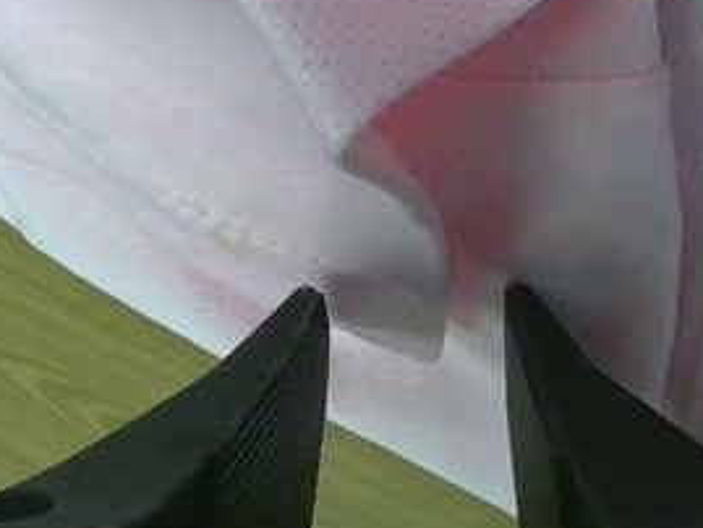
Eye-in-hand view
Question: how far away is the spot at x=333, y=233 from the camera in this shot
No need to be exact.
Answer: 6 inches

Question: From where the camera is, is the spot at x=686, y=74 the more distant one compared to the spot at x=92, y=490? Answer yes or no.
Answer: yes

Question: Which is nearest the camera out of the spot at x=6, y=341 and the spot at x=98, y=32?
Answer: the spot at x=98, y=32

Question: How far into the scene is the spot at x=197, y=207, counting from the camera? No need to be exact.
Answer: 6 inches

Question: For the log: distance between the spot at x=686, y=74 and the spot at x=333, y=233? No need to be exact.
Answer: 2 inches

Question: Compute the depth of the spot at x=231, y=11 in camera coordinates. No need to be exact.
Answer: 5 inches

